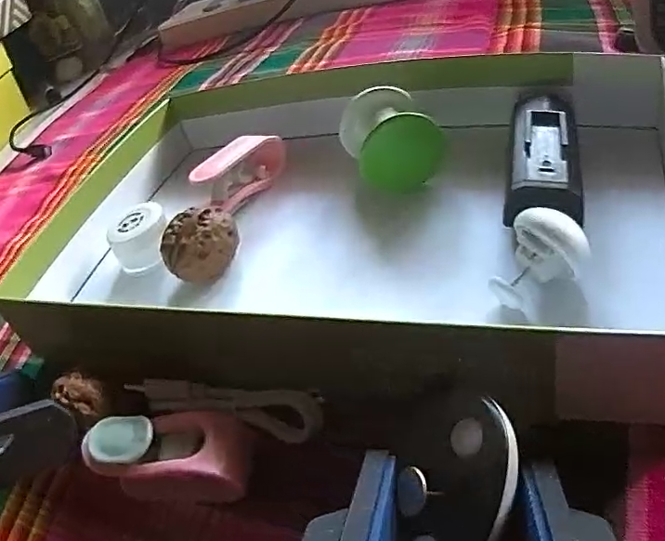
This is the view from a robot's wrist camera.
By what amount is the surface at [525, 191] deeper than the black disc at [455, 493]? 2.6 inches
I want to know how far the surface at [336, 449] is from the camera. 5.8 inches
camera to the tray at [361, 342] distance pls 5.2 inches
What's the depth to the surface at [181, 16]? 20.3 inches
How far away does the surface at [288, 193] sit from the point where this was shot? 9.6 inches
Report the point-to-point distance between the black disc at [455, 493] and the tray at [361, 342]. 1.6 inches
